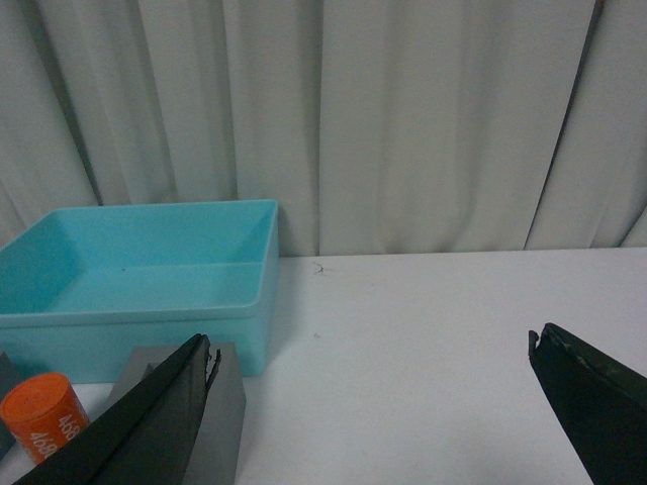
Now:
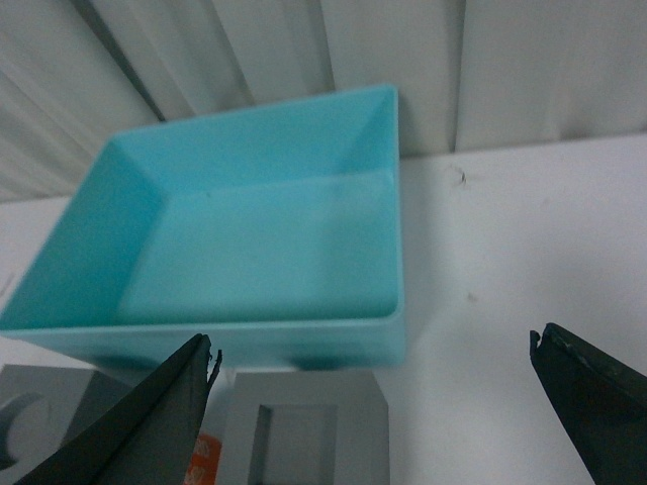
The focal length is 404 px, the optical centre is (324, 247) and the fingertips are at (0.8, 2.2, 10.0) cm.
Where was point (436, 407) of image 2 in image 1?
[281, 400]
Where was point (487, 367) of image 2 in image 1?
[322, 376]
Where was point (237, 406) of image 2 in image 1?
[130, 364]
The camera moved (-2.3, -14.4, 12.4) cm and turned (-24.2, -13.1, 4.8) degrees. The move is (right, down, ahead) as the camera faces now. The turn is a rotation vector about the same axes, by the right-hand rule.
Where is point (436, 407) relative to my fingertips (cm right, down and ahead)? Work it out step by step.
In image 1: (281, 400)
Lens distortion: small
With the camera's turn undone = (281, 400) rotated by (24.2, 13.1, -4.8) degrees = (380, 221)
Disparity in y = 221 - 407 = -186 px
Pixels from centre = 221 - 247 = -26 px
Depth = (focal length · move down - pixels from centre · move ahead) / disparity = (404 · (-14.4) - (-26) · 12.4) / (-186) = (-5817.6 - (-322.4)) / (-186) = -5495.2 / (-186) = 29.5 cm
Right of the camera ≈ 8.3 cm
Down from the camera ≈ 11.9 cm
Offset = (right, down, depth) - fingertips = (8.3, 11.9, 29.5) - (0.8, 2.2, 10.0) = (7.5, 9.7, 19.5) cm
Would closing now pinch that exact spot? no
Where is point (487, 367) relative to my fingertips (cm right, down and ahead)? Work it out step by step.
In image 1: (322, 376)
Lens distortion: small
With the camera's turn undone = (322, 376) rotated by (24.2, 13.1, -4.8) degrees = (419, 197)
Disparity in y = 197 - 367 = -170 px
Pixels from centre = 197 - 247 = -50 px
Depth = (focal length · move down - pixels from centre · move ahead) / disparity = (404 · (-14.4) - (-50) · 12.4) / (-170) = (-5817.6 - (-620)) / (-170) = -5197.6 / (-170) = 30.6 cm
Right of the camera ≈ 12.5 cm
Down from the camera ≈ 9.2 cm
Offset = (right, down, depth) - fingertips = (12.5, 9.2, 30.6) - (0.8, 2.2, 10.0) = (11.7, 7.0, 20.6) cm
Would closing now pinch that exact spot? no
